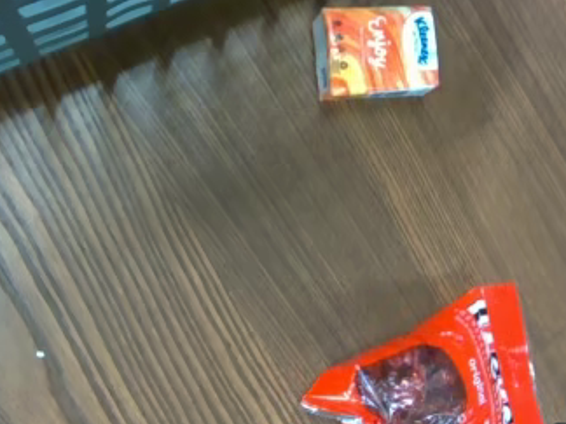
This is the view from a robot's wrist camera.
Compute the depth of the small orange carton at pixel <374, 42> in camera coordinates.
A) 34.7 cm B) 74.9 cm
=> A) 34.7 cm
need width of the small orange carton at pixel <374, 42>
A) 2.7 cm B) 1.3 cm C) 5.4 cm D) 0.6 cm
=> C) 5.4 cm
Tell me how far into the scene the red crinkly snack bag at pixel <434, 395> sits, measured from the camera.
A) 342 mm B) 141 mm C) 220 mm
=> A) 342 mm
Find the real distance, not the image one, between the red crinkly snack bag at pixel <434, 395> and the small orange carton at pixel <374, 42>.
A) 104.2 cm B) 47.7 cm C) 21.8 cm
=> C) 21.8 cm
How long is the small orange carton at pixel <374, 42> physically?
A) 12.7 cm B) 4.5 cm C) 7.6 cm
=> C) 7.6 cm
